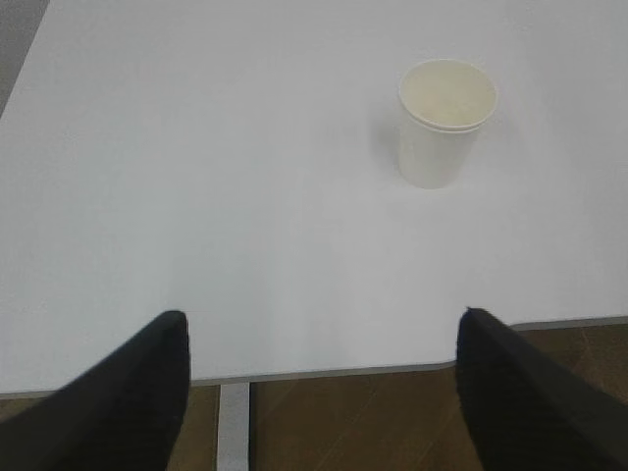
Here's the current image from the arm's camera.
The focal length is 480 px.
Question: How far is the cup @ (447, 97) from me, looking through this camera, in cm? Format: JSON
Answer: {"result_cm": 40.8}

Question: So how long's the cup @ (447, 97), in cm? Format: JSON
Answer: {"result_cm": 10.3}

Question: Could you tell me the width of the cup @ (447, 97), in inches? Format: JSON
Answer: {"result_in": 2.4}

